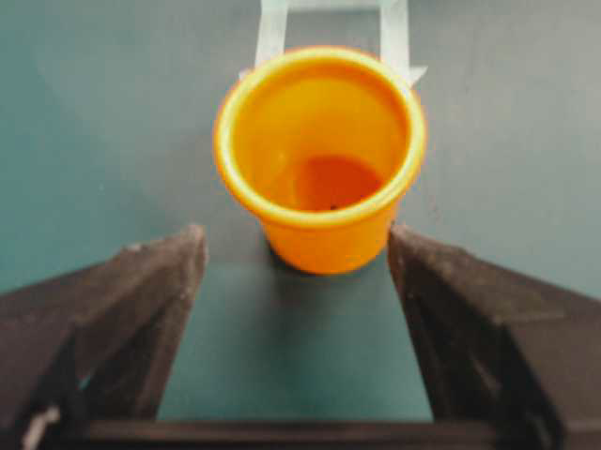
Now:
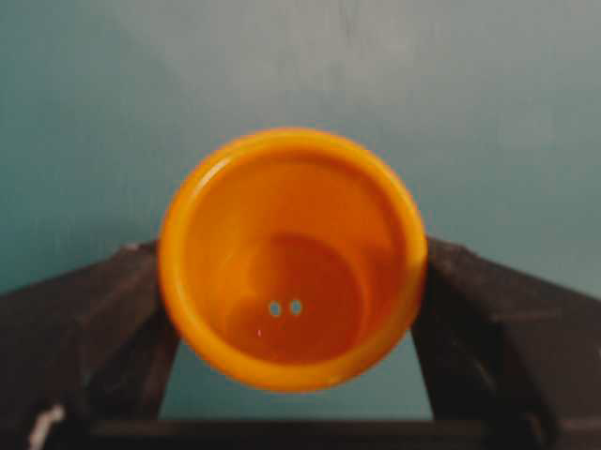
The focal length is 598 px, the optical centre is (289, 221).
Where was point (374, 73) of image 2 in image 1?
[484, 239]
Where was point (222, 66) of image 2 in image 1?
hidden
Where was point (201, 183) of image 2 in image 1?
moved
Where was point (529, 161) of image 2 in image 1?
out of view
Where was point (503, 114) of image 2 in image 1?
out of view
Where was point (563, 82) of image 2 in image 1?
out of view
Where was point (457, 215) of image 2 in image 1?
out of view
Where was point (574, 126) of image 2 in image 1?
out of view
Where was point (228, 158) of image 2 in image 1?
moved
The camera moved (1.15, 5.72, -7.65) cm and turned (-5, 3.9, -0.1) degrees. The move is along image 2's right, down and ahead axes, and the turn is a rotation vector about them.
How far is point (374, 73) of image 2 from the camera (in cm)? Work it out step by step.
In image 1: (484, 239)
Lens distortion: small
Without the rotation = (484, 239) rotated by (5, -3.9, 0.1) degrees = (440, 187)
Shift in y = 187 − 73 = 114 px
Pixels from centre = 187 − 221 = -34 px
Depth = (focal length × move down − pixels from centre × move ahead) / shift = (598 × 5.72 − (-34) × (-7.65)) / 114 = (3420.56 − 260.1) / 114 = 3160.46 / 114 = 27.7 cm
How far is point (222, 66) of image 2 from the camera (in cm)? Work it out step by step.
In image 1: hidden, so can't triangulate
Depth by eye ≈ 28.3 cm
